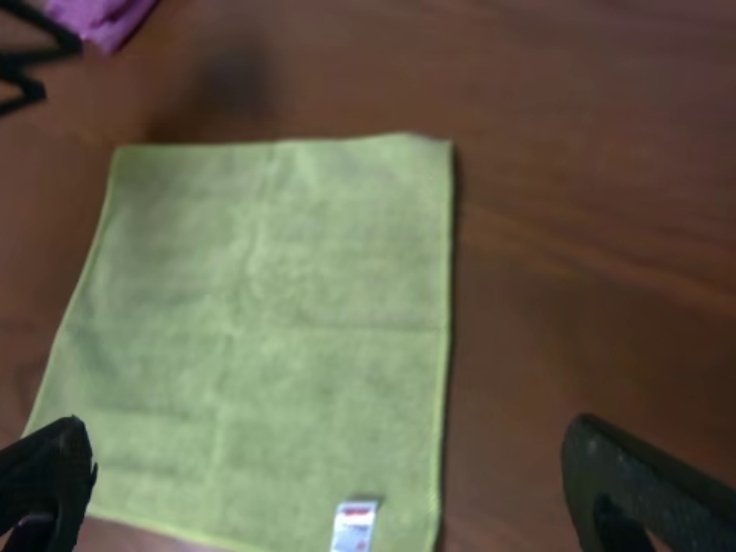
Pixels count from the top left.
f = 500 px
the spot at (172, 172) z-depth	0.434 meters.
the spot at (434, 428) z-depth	0.303 meters.
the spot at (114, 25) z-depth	0.515 meters.
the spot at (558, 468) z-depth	0.283 meters.
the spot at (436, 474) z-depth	0.292 meters.
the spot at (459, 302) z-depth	0.333 meters.
